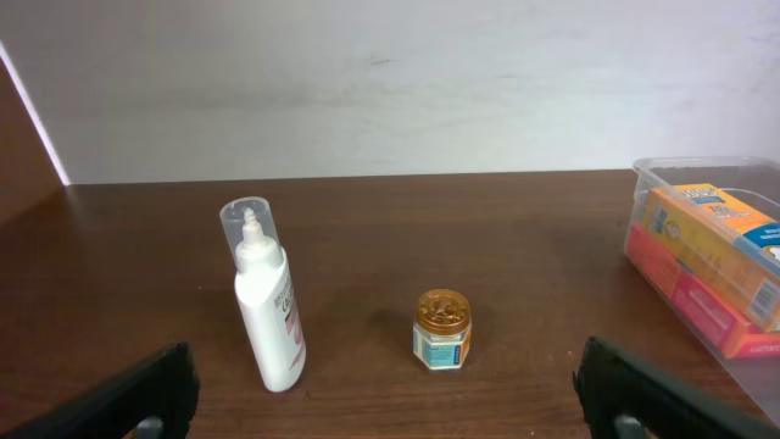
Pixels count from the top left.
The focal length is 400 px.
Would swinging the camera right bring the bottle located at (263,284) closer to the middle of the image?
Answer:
no
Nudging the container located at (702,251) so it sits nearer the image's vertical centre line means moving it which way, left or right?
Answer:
left
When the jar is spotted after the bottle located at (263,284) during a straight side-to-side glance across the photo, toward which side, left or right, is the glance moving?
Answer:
right
